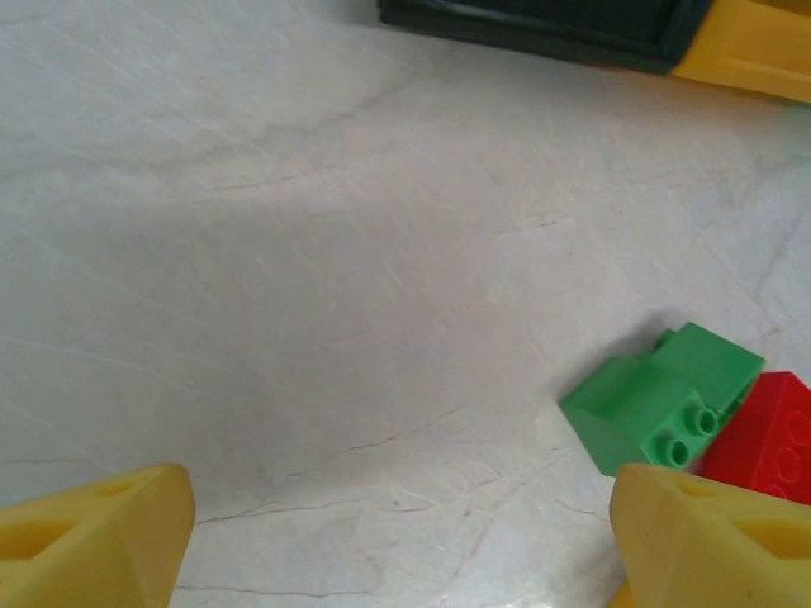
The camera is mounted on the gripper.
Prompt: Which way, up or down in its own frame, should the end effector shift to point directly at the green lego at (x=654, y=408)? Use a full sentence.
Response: In the gripper's frame, the vertical direction toward the green lego at (x=654, y=408) is down.

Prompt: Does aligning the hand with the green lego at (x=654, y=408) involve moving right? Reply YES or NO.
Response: YES.

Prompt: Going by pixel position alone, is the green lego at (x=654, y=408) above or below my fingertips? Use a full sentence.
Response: In the photo, the green lego at (x=654, y=408) is above the fingertips.

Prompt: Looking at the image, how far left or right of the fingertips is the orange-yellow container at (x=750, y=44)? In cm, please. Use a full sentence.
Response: To be in line with the orange-yellow container at (x=750, y=44), the fingertips should slide 13.8 centimeters right.

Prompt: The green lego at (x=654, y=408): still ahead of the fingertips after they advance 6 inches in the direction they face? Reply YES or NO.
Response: NO.

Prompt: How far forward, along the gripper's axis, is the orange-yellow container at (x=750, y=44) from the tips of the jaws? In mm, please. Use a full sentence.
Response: Depth-wise, along the approach, the orange-yellow container at (x=750, y=44) lies in front of the fingers by 150 millimeters.

